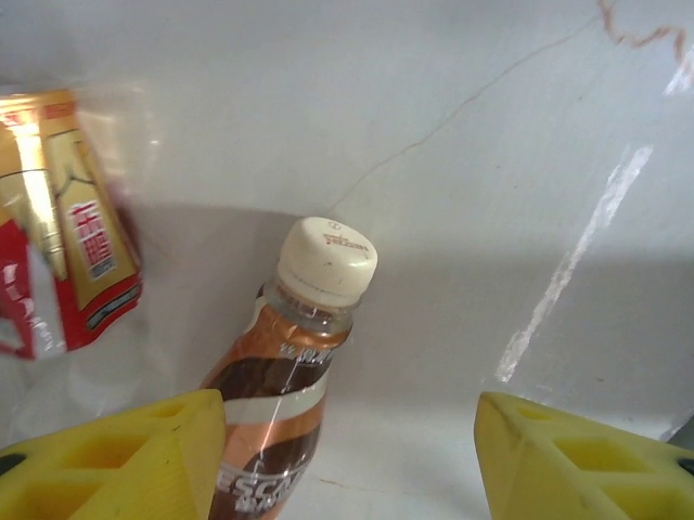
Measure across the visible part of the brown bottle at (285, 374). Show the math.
Actual size: about 4.1 cm
Edges: (224, 354), (326, 388)
Size in the image = sqrt((326 - 224)^2 + (388 - 354)^2) = 108 px
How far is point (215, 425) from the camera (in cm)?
8.9
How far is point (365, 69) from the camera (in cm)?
13.3
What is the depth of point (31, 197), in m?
0.136
